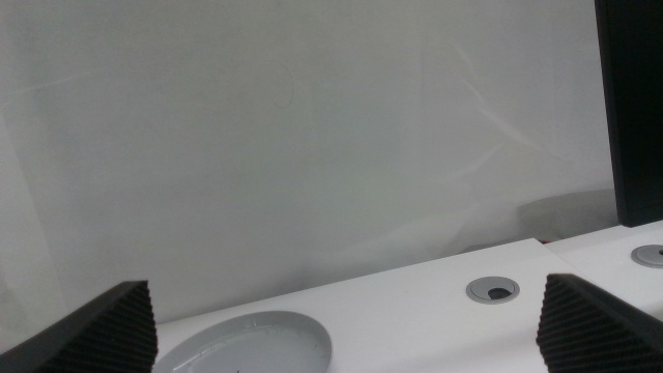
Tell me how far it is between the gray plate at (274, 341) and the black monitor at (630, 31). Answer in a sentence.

It comes to 17.3 inches.

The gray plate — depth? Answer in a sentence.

It's 19.7 inches away.

